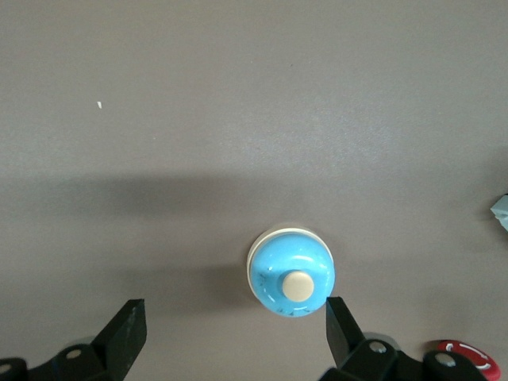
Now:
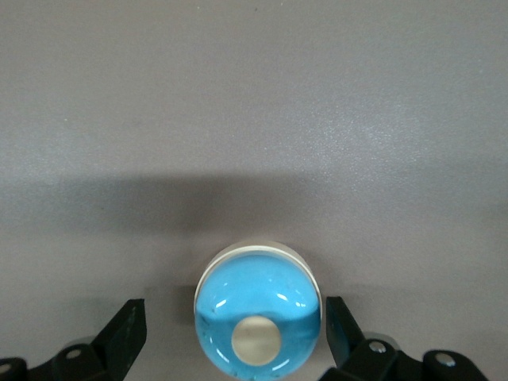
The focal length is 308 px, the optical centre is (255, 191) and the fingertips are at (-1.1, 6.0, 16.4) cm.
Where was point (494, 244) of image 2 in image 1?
[445, 227]
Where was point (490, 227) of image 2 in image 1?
[443, 216]
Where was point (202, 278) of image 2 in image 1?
[252, 252]
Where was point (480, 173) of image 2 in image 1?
[438, 180]
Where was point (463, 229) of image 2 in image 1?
[426, 218]
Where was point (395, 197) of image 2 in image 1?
[382, 196]
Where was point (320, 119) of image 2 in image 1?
[325, 136]
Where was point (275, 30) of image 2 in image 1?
[301, 78]
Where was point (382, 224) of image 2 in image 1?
[373, 214]
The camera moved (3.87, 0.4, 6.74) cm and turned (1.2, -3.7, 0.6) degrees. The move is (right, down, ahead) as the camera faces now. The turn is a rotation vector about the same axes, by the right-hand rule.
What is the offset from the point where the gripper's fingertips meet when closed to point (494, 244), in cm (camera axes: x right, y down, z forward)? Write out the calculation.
Match in image 1: (445, 227)
Lens distortion: small
Without the rotation = (445, 227) rotated by (-1.2, 3.7, -0.6) degrees = (475, 233)
Disparity in x = 475 - 494 = -19 px
Pixels from centre = 475 - 255 = 220 px
Depth = (focal length * move right - pixels from centre * move ahead) / disparity = (308 * 3.87 - 220 * 6.74) / (-19) = (1191.96 - 1482.8) / (-19) = -290.84 / (-19) = 15.3 cm
Right of the camera = (x - centre x) * depth / focal length = (494 - 255) * 15.3 / 308 = 11.9 cm
Down from the camera = (y - centre y) * depth / focal length = (244 - 191) * 15.3 / 308 = 2.6 cm
From the fingertips = (right, down, depth) - fingertips = (11.9, 2.6, 15.3) - (-1.1, 6.0, 16.4) = (13.0, -3.4, -1.1) cm
Between the fingers? no
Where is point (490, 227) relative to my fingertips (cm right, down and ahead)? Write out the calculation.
Match in image 1: (443, 216)
Lens distortion: small
Without the rotation = (443, 216) rotated by (-1.2, 3.7, -0.6) degrees = (472, 222)
Disparity in x = 472 - 490 = -18 px
Pixels from centre = 472 - 255 = 217 px
Depth = (focal length * move right - pixels from centre * move ahead) / disparity = (308 * 3.87 - 217 * 6.74) / (-18) = (1191.96 - 1462.58) / (-18) = -270.62 / (-18) = 15.0 cm
Right of the camera: about 11.6 cm
Down from the camera: about 1.8 cm
From the fingertips = (right, down, depth) - fingertips = (11.6, 1.8, 15.0) - (-1.1, 6.0, 16.4) = (12.7, -4.2, -1.4) cm
Between the fingers? no
